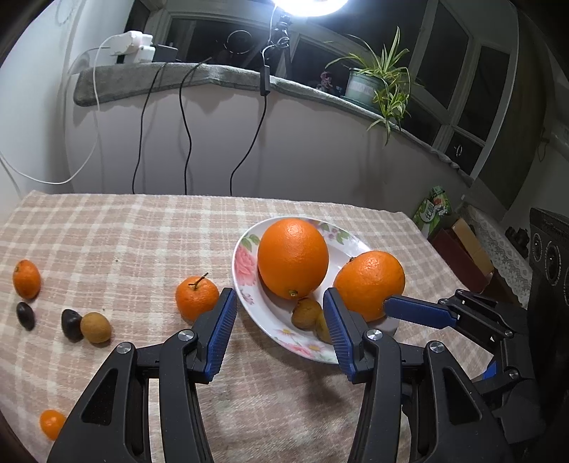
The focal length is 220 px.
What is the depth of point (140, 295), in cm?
16.4
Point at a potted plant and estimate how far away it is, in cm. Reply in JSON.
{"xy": [370, 90], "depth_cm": 46.3}
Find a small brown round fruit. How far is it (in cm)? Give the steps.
Pixel: (307, 309)
Endpoints: (294, 308), (316, 318)
Apparent size = √((316 - 294)² + (318 - 308)²) = 24 px
Real size ≈ 2.0 cm
Distance = focal length × real size / apparent size = 220 × 2.0 / 24 = 18.3 cm
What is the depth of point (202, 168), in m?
0.459
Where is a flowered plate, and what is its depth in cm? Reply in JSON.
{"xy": [269, 311], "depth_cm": 17.6}
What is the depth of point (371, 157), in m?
0.567
